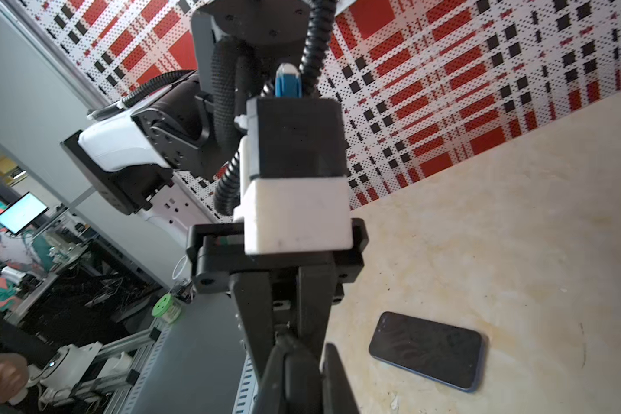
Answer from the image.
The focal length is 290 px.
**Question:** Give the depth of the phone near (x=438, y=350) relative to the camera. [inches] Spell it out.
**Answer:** fifteen inches

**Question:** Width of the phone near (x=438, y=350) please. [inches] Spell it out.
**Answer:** three inches

